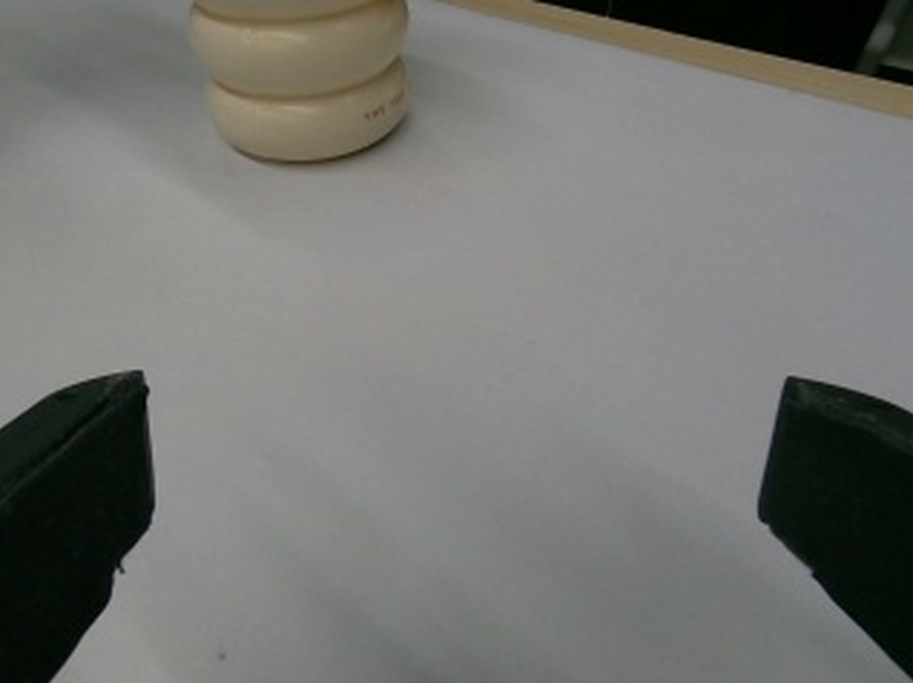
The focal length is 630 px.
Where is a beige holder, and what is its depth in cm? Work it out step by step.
Position in the image: (305, 93)
Endpoints: (213, 80), (406, 80)
Size in pixels = 406 − 213 = 193 px
Actual size ≈ 8.9 cm
Depth = focal length × actual size / size in pixels = 630 × 8.9 / 193 = 29.1 cm
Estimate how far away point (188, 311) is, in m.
0.233
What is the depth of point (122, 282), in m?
0.248
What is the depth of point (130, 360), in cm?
21.8
